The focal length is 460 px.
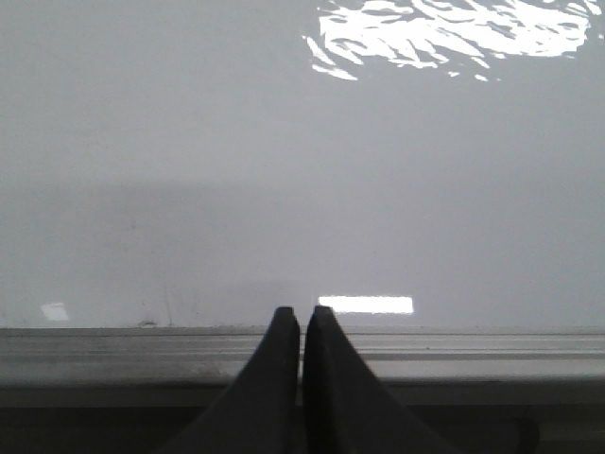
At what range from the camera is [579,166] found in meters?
0.196

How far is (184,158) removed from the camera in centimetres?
18.4

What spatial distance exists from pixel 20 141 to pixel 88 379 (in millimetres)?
96

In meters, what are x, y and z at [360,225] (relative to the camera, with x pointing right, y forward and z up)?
(0.023, 0.184, -0.007)

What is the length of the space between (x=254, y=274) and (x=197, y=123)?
64 millimetres

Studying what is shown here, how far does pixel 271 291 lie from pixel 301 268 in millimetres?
14

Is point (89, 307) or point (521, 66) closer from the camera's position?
point (89, 307)

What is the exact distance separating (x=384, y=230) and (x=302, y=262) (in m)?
0.035

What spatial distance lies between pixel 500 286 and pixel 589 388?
4.7 cm

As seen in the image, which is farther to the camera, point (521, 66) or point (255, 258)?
point (521, 66)

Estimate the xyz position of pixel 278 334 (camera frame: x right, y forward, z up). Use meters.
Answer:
(-0.005, 0.096, -0.026)

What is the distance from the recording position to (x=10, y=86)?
186mm

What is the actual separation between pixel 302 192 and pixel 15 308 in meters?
0.117

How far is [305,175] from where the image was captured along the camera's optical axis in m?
0.185

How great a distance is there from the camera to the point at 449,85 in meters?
0.200

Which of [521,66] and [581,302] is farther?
[521,66]

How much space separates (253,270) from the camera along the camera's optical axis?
7.09 inches

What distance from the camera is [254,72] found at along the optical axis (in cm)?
18.9

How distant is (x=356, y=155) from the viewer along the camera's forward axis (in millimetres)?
188

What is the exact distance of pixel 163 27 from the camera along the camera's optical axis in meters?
0.189

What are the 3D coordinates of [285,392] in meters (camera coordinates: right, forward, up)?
(-0.003, 0.076, -0.030)
